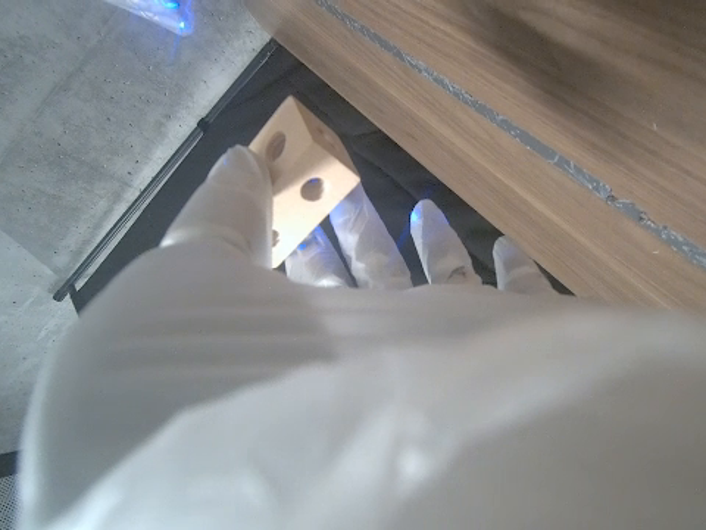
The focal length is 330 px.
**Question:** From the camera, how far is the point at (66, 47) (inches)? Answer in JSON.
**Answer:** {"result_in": 28.0}

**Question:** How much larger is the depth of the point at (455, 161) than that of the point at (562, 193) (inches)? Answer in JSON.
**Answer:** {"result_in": 6.2}

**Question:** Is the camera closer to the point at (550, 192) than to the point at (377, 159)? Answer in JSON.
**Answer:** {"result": true}

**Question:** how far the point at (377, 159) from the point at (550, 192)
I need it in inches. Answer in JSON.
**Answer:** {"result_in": 15.5}

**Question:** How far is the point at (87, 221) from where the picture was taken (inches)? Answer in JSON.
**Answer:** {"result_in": 36.7}

